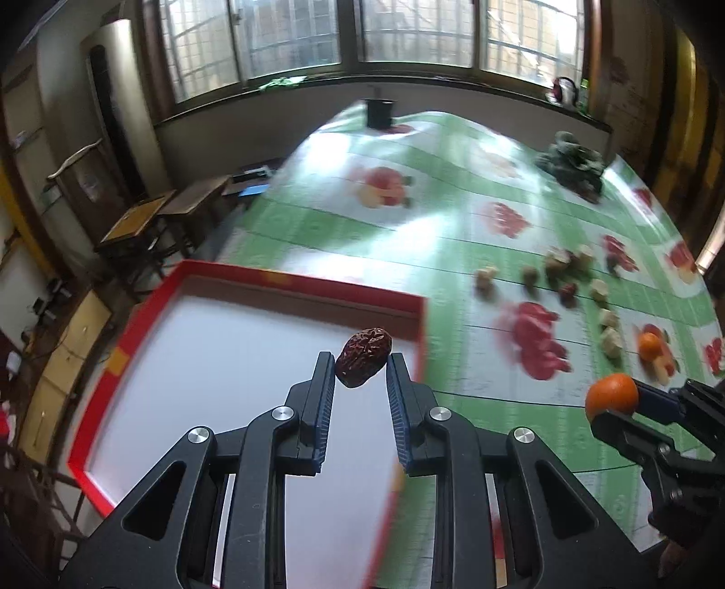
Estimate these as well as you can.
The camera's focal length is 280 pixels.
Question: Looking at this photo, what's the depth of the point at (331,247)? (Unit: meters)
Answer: 0.32 meters.

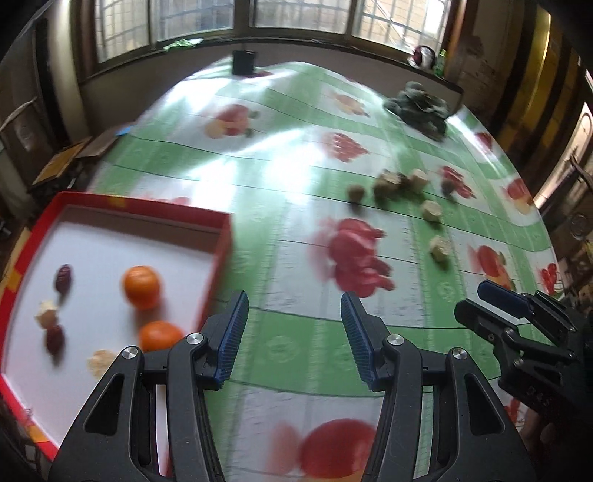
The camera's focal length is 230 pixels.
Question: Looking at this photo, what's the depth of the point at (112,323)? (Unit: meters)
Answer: 0.13 meters.

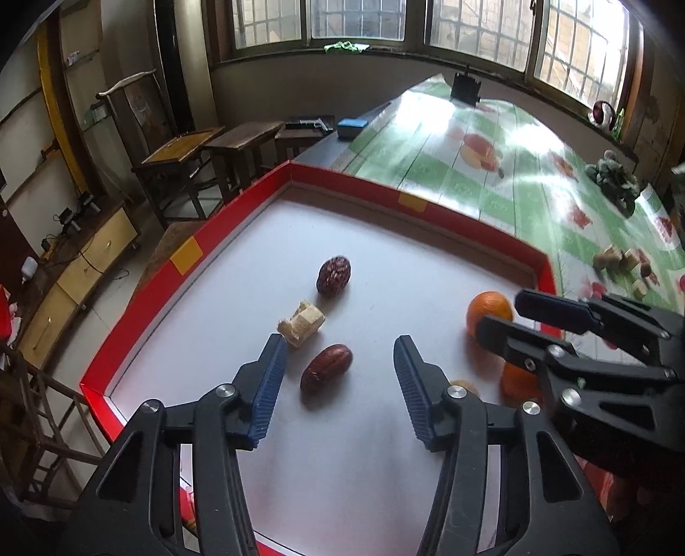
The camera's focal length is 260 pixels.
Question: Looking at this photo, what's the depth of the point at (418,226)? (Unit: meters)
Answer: 0.22 meters.

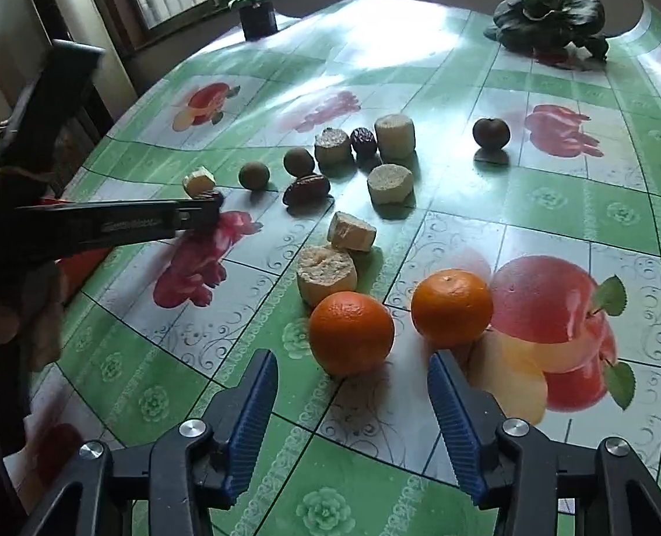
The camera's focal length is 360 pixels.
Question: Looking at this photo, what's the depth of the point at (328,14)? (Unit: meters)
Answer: 0.48 meters.

